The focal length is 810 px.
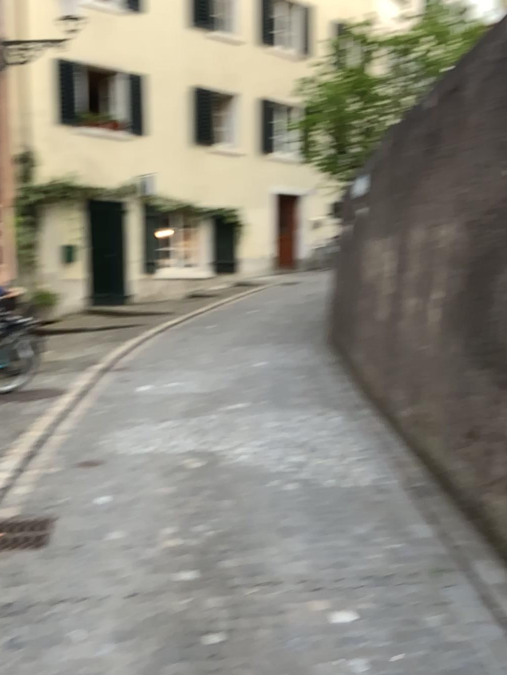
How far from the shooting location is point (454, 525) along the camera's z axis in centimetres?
409

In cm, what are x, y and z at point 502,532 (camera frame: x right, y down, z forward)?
(110, 86, 354)

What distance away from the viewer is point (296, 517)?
4.36 meters

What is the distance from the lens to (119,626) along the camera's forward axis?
316cm

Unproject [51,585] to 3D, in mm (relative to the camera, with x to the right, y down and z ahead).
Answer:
(-896, 1102, 3565)

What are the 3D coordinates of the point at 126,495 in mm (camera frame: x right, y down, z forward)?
(-756, 944, 4809)

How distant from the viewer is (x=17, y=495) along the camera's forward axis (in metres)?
4.86

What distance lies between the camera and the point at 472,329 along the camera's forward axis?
4234 mm

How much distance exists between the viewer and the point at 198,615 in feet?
10.6

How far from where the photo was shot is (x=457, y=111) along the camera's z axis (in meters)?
4.95

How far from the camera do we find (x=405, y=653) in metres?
2.92

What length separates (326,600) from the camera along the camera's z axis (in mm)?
3365
